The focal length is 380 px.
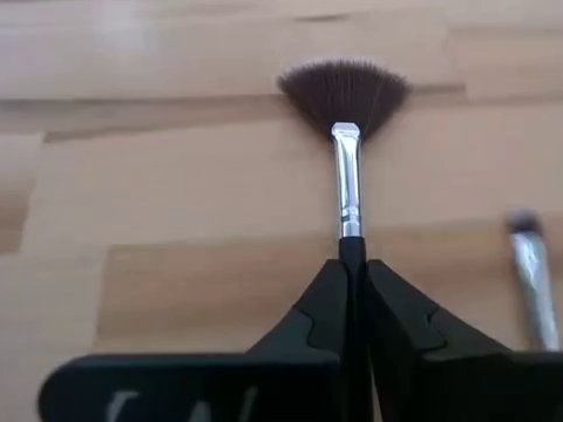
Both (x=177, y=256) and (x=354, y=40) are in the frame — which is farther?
(x=354, y=40)

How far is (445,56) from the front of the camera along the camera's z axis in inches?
5.38

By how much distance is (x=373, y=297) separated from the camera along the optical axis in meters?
0.083

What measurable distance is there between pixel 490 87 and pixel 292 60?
73mm

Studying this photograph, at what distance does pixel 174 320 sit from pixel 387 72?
0.110m

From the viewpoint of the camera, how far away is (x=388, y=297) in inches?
3.08

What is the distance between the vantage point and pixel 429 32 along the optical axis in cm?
14.2

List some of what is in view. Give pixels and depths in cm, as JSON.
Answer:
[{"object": "fan brush", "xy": [343, 129], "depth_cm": 12.5}]

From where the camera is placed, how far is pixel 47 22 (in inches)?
6.44

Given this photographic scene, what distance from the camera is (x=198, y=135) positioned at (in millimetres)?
136

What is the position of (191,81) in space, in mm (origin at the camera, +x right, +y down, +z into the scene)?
(-33, -48, 145)

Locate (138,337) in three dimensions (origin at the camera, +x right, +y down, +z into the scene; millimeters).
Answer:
(-41, 36, 113)

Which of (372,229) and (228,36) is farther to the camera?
(228,36)

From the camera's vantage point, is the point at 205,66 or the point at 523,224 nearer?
the point at 523,224

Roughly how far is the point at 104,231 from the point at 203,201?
0.106 feet

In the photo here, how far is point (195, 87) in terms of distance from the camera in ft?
0.471

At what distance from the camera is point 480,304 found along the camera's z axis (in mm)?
104

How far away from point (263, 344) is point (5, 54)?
6.46 inches
